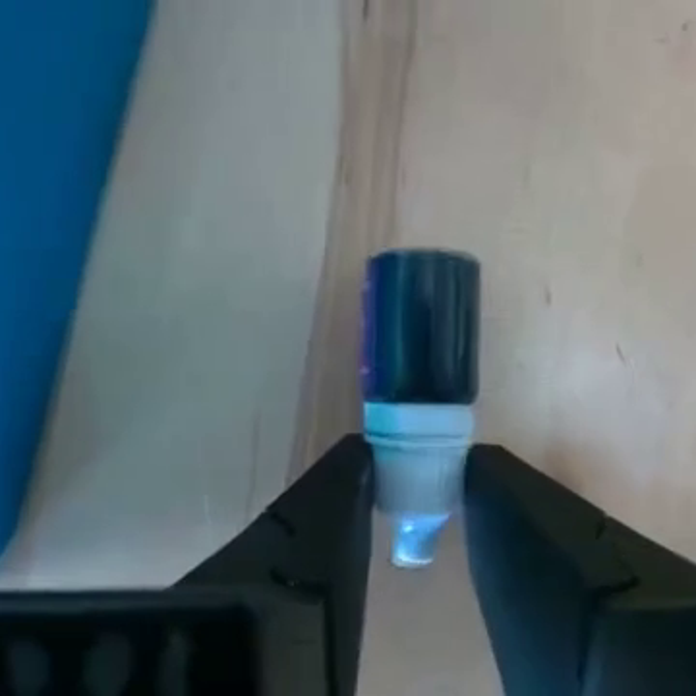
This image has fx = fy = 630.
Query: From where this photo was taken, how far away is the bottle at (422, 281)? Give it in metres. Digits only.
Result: 0.094
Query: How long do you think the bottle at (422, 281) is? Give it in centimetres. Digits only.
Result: 4.9
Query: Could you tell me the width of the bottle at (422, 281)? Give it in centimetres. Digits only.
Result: 1.6
